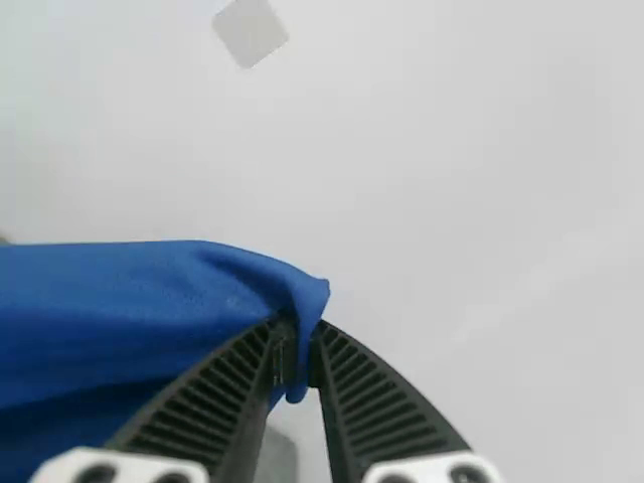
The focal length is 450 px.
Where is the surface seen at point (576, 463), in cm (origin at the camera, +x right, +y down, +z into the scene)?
(31.1, 28.2, 57.9)

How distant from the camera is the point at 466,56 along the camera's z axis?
1.612ft

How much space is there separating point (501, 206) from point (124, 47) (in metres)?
0.449

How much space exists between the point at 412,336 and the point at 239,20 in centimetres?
40.6

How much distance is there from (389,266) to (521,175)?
0.179 meters

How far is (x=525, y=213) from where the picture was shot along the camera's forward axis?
52.0cm

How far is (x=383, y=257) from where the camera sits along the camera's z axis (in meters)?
0.532

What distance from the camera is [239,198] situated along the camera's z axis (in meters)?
0.525

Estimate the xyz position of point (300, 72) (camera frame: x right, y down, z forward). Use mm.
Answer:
(-34, -183, 492)

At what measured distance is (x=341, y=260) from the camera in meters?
0.536

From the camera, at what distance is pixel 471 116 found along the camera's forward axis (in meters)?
0.500

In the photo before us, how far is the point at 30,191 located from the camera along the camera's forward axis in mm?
518

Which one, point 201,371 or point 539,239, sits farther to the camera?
point 539,239

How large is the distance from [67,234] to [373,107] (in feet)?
1.260

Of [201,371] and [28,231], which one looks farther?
[28,231]

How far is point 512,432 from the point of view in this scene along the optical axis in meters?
0.573

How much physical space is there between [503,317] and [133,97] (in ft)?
1.605

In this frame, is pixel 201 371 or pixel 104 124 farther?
pixel 104 124

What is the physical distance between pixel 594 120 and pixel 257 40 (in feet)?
1.240

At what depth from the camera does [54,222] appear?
53.0 centimetres

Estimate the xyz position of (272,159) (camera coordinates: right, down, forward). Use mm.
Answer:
(-67, -93, 511)
